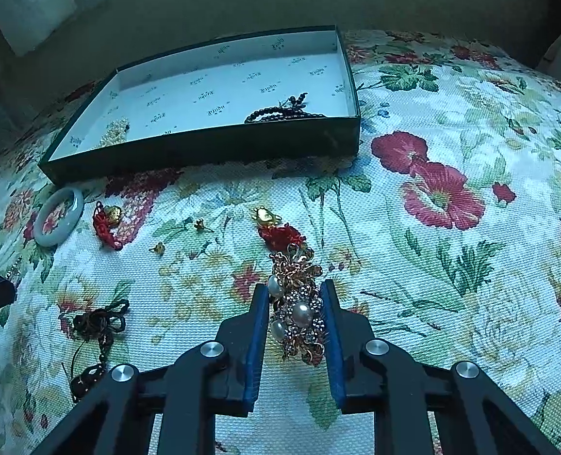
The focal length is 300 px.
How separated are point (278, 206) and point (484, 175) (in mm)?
161

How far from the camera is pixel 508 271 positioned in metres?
0.146

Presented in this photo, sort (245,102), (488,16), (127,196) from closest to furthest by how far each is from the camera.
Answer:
(127,196)
(245,102)
(488,16)

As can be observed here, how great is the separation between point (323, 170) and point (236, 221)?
0.074 meters

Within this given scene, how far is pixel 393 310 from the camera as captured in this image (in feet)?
0.493

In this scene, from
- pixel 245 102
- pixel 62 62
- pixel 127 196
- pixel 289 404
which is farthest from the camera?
pixel 62 62

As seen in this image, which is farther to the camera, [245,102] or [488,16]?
[488,16]

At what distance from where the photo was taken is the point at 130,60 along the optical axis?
0.490 meters

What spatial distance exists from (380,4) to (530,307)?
535 millimetres

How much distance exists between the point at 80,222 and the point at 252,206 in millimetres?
166

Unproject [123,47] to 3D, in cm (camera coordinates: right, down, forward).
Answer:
(-32.7, -36.5, 46.5)

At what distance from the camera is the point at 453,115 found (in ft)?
0.758

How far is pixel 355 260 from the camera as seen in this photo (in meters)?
0.171

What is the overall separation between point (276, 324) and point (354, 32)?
0.487 m

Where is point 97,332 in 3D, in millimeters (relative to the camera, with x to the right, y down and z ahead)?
(-125, 72, 165)

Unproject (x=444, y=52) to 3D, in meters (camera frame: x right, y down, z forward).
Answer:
(0.253, -0.273, 0.352)

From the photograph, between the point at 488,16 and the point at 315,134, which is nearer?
the point at 315,134

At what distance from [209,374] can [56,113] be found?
660 millimetres

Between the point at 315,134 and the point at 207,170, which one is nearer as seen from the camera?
the point at 315,134

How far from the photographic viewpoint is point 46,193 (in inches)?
10.59

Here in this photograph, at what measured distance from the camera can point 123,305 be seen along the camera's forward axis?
17.6 cm

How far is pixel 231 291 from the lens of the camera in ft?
0.566

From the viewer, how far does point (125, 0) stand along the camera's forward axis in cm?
38.8
